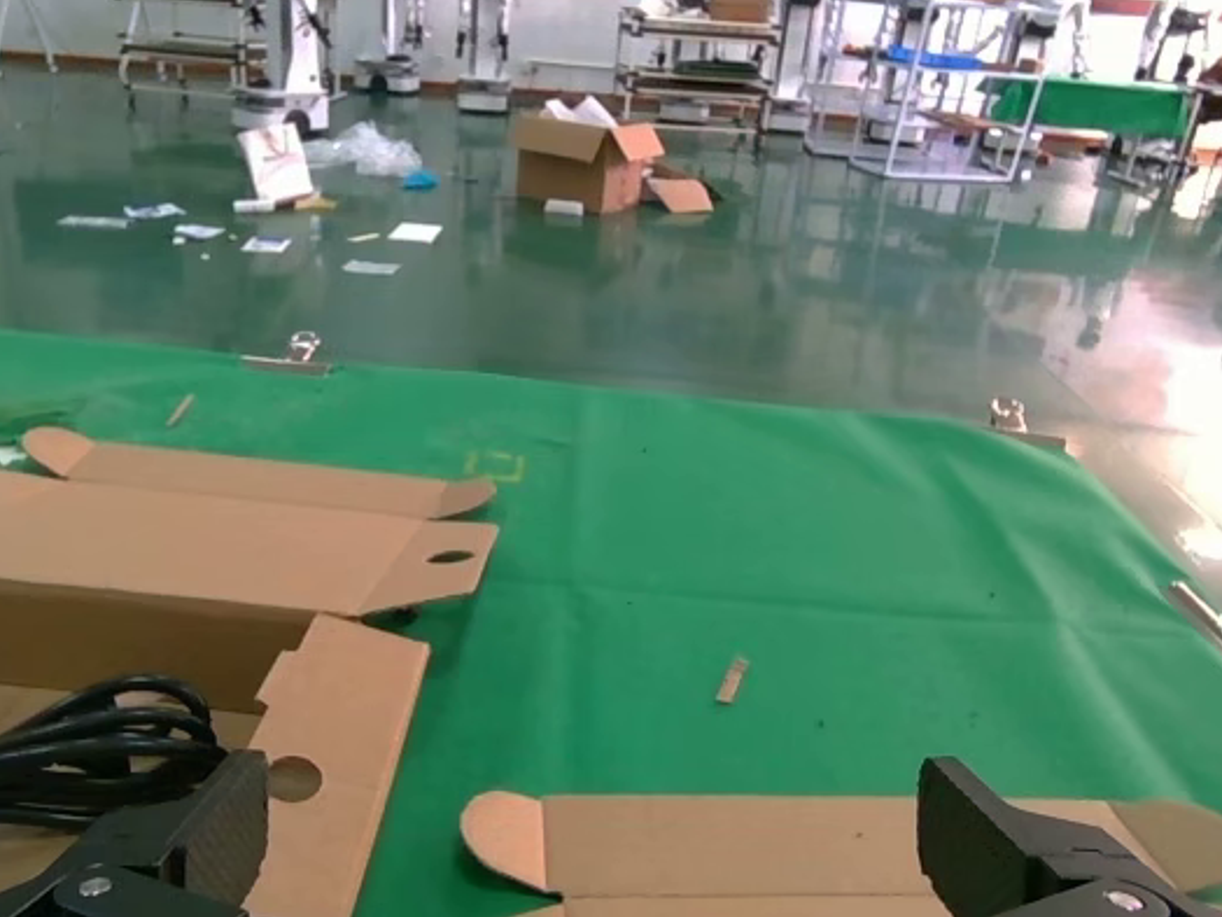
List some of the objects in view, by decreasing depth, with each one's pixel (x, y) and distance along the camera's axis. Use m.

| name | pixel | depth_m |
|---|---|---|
| clear plastic bag | [364, 148] | 4.885 |
| brown cardboard box | [558, 159] | 4.175 |

